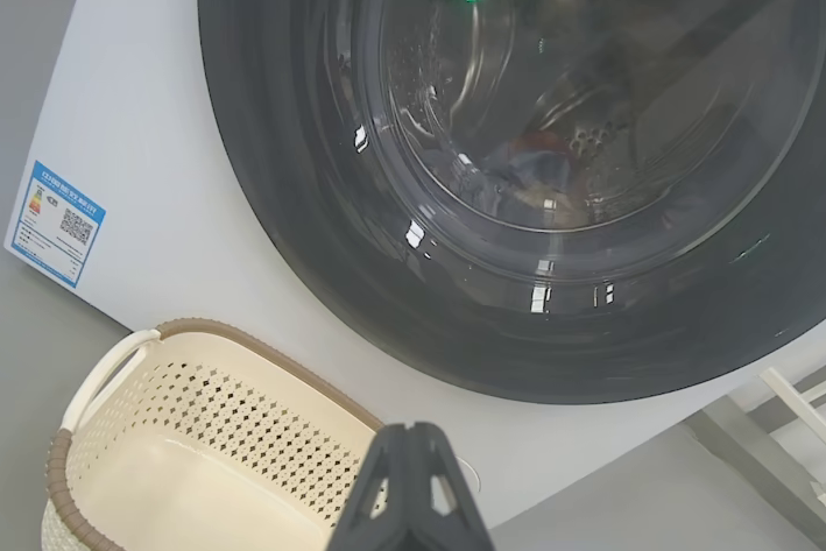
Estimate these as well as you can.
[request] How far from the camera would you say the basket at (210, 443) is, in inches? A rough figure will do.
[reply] 22in.
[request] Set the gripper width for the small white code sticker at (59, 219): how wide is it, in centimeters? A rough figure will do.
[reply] About 7cm.
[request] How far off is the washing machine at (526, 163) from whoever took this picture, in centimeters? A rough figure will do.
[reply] Maybe 44cm.
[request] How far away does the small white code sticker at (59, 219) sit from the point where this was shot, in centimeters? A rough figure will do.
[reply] Around 49cm.
